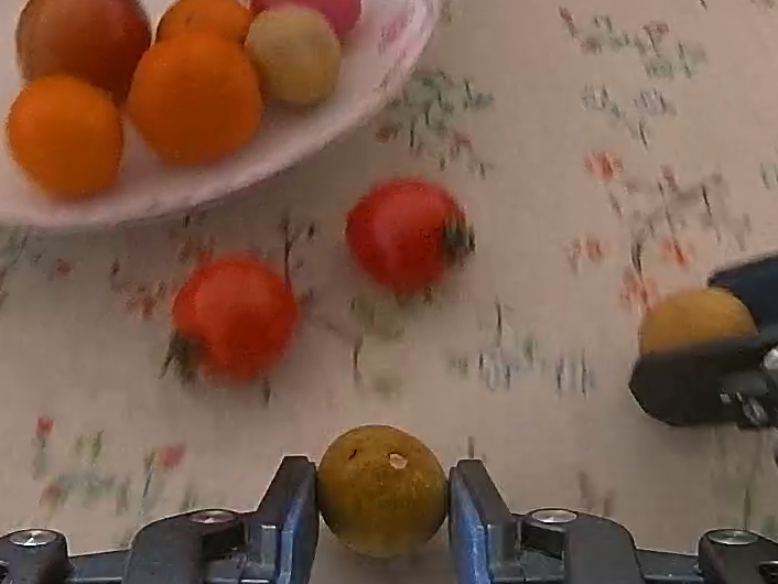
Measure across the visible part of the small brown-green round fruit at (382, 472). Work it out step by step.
True size ≈ 2.4 cm
Endpoints: (382, 425), (382, 558)
Size in the image = 558 - 425 = 133 px
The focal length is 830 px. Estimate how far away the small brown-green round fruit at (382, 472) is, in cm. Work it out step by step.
Distance from the camera = focal length * true size / size in the image = 830 * 2.4 / 133 = 15.0 cm
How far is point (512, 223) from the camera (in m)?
0.22
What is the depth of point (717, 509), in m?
0.17
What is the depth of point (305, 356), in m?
0.20
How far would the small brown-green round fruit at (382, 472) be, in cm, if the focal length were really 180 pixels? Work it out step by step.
Distance from the camera = focal length * true size / size in the image = 180 * 2.4 / 133 = 3.2 cm
